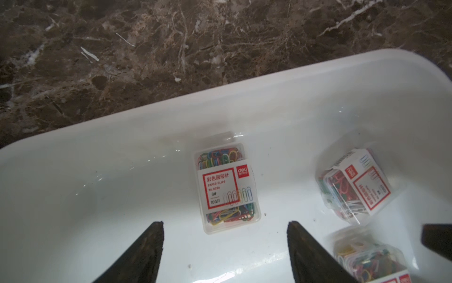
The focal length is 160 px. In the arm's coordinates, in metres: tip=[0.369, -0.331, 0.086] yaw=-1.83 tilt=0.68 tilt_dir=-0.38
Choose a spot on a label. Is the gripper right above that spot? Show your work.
Label: at (226, 188)
Spot straight below the gripper: (219, 214)
Error right in the picture ~ 0.006 m
Error up in the picture ~ 0.020 m
Picture right, in the arm's axes = (cos(yaw), sin(yaw)) = (cos(-1.83), sin(-1.83)) = (-0.256, -0.967)
Picture up, in the arm's axes = (-sin(yaw), cos(yaw)) = (0.967, -0.256)
Move = error right * picture right + error up * picture up = 0.006 * (-0.256, -0.967) + 0.020 * (0.967, -0.256) = (0.018, -0.011) m
New position = tip + move = (0.369, -0.331) + (0.018, -0.011) = (0.387, -0.342) m
Distance to move = sqrt(0.018**2 + (-0.011)**2) = 0.021 m
Lined up (within 0.02 m)? 0.021 >= 0.02, so no
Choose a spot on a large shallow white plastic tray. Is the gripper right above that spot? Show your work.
Large shallow white plastic tray: at (99, 177)
Spot straight below the gripper: (219, 214)
Error right in the picture ~ -0.117 m
Error up in the picture ~ 0.030 m
Picture right, in the arm's axes = (cos(yaw), sin(yaw)) = (cos(-1.83), sin(-1.83)) = (-0.256, -0.967)
Picture up, in the arm's axes = (-sin(yaw), cos(yaw)) = (0.967, -0.256)
Move = error right * picture right + error up * picture up = -0.117 * (-0.256, -0.967) + 0.030 * (0.967, -0.256) = (0.059, 0.105) m
New position = tip + move = (0.369, -0.331) + (0.059, 0.105) = (0.428, -0.226) m
Distance to move = sqrt(0.059**2 + 0.105**2) = 0.120 m
Lined up (within 0.02 m)? 0.120 >= 0.02, so no
